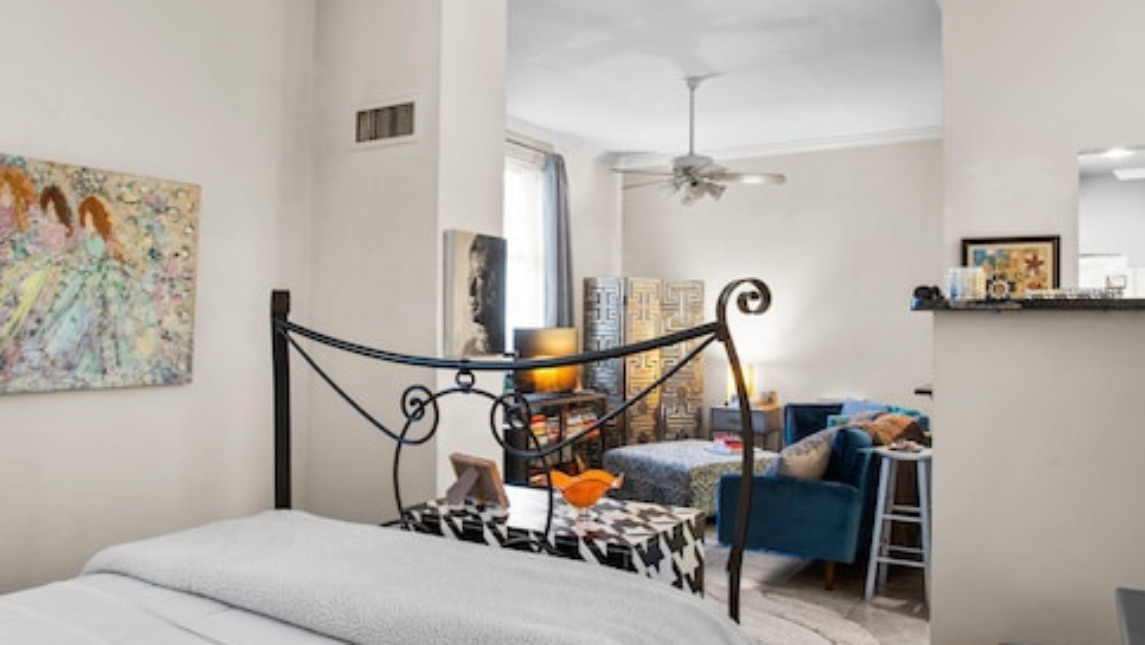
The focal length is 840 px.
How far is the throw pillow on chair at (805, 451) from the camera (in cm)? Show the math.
Opposite edges: (777, 472), (840, 429)
True span: about 39.7 cm
Span in the image = sqrt((840 - 777)^2 + (472 - 429)^2) = 76 px
Distance = focal length * true span / span in the image = 840 * 39.7 / 76 = 438.8 cm
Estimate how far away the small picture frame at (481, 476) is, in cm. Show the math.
Opposite edges: (445, 491), (505, 491)
True span: about 19.9 cm
Span in the image = 505 - 445 = 60 px
Distance = focal length * true span / span in the image = 840 * 19.9 / 60 = 278.6 cm
